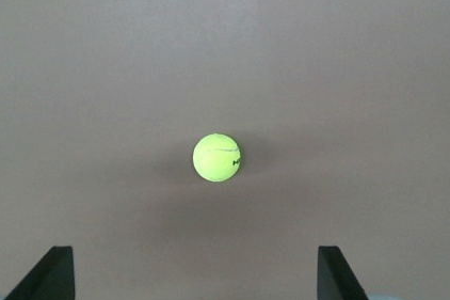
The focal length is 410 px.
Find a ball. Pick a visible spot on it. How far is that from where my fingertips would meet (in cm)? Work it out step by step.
Where the fingertips would meet: pixel (197, 252), depth ≈ 16.4 cm
Ball: pixel (217, 157), depth ≈ 55.3 cm
Forward = object depth - fingertip depth = 55.3 - 16.4 = 38.9 cm
Right of the fingertips ≈ 0.2 cm
Down from the fingertips ≈ 1.9 cm
Straight-line distance = √(forward² + right² + down²) = √(38.9² + 0.2² + 1.9²) = 38.9 cm
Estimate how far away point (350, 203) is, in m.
0.62
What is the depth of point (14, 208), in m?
0.61
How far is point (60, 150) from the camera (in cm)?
60.4
